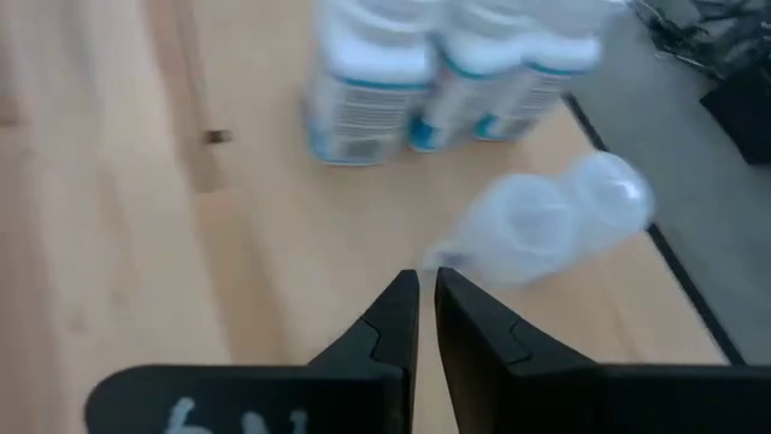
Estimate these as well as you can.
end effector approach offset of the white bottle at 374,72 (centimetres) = 4
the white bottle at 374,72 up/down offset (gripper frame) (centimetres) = 6 up
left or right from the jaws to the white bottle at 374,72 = left
